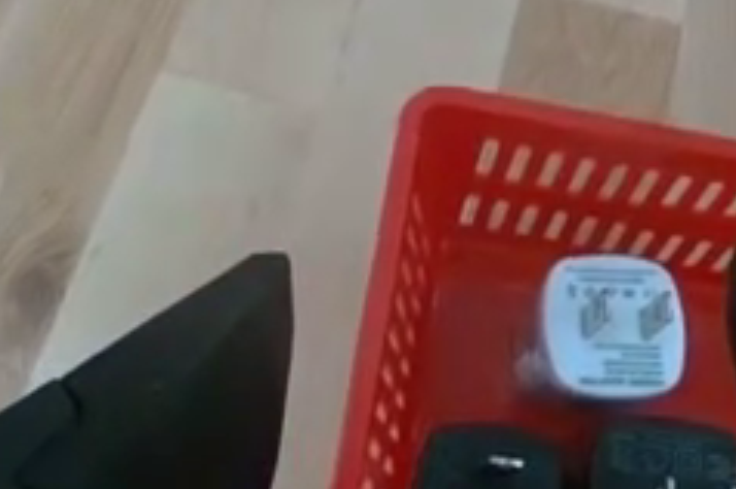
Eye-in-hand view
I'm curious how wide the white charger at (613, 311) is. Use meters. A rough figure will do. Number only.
0.03
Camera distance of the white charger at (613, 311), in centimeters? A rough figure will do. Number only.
21
